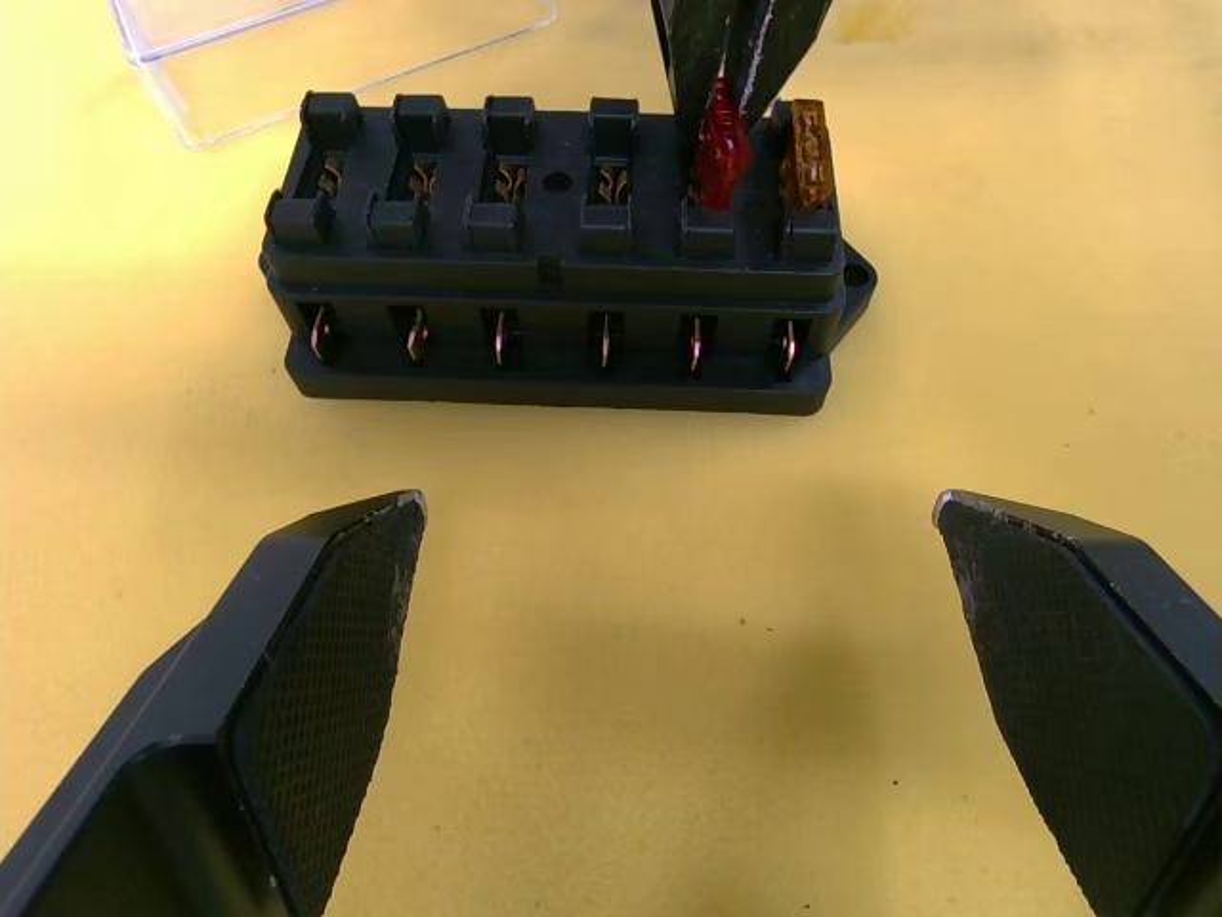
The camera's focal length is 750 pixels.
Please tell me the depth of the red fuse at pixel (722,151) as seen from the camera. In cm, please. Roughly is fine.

10 centimetres

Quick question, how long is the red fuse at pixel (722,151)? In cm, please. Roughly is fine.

2 centimetres

